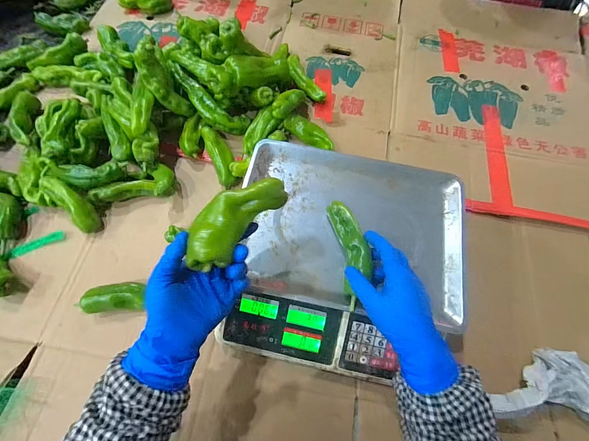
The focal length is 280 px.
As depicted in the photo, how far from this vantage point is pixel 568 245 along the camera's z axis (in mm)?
529

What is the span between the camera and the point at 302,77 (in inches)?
24.21

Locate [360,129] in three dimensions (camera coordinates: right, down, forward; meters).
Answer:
(0.145, -0.199, 0.620)

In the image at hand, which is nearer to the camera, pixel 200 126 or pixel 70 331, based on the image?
pixel 70 331

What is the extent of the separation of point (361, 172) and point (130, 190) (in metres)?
0.421

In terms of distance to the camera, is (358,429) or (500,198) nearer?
(358,429)

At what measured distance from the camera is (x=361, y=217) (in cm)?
44.2

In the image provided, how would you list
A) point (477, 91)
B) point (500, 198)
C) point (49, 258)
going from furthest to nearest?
point (477, 91) → point (500, 198) → point (49, 258)

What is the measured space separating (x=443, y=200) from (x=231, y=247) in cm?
34.1

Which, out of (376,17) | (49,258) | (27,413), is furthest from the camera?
(376,17)

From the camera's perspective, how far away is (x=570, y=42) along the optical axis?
73.8cm

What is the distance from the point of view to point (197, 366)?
17.33 inches

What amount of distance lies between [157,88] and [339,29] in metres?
0.490

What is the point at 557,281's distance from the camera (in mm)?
510

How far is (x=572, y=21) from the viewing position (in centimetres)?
74.3

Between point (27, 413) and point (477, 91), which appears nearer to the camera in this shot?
point (27, 413)

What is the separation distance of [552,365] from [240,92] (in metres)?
0.718

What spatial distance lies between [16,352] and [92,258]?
0.162 meters

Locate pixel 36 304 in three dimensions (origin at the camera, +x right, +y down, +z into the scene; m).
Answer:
(-0.418, 0.136, 0.466)

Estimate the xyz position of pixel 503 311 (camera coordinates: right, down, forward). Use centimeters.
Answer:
(36.3, 15.8, 48.8)

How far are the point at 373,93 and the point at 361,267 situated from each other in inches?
18.64

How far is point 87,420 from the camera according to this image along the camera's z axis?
0.265 meters

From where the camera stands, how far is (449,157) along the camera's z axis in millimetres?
596
